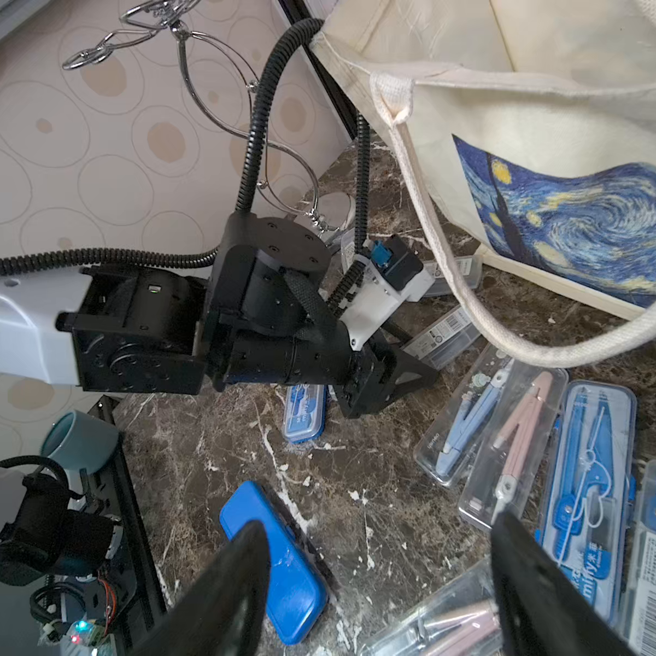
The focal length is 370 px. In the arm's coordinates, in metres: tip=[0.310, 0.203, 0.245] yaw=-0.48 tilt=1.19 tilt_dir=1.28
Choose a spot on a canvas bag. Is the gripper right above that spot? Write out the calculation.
Canvas bag: at (614, 112)
Where the gripper would land: (520, 608)
Gap right in the image ~ 0.106 m
Gap up in the image ~ 0.143 m
Image right, in the arm's axes = (cos(yaw), sin(yaw)) = (cos(-0.48), sin(-0.48)) = (0.887, -0.462)
Image up, in the arm's axes = (-sin(yaw), cos(yaw)) = (0.462, 0.887)
Move = gap right * image right + gap up * image up = 0.106 * (0.887, -0.462) + 0.143 * (0.462, 0.887) = (0.160, 0.078) m
New position = tip + move = (0.310, 0.203) + (0.160, 0.078) = (0.470, 0.281) m
Length of the move = sqrt(0.160**2 + 0.078**2) = 0.178 m
Lined up (within 0.02 m)? 0.178 >= 0.02, so no
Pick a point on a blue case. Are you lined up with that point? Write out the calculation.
Blue case: at (297, 597)
Where the gripper would land: (520, 608)
Gap right in the image ~ -0.182 m
Gap up in the image ~ 0.010 m
Image right, in the arm's axes = (cos(yaw), sin(yaw)) = (cos(-0.48), sin(-0.48)) = (0.887, -0.462)
Image up, in the arm's axes = (-sin(yaw), cos(yaw)) = (0.462, 0.887)
Move = gap right * image right + gap up * image up = -0.182 * (0.887, -0.462) + 0.010 * (0.462, 0.887) = (-0.157, 0.093) m
New position = tip + move = (0.310, 0.203) + (-0.157, 0.093) = (0.153, 0.296) m
Length of the move = sqrt((-0.157)**2 + 0.093**2) = 0.182 m
Lined up (within 0.02 m)? 0.182 >= 0.02, so no
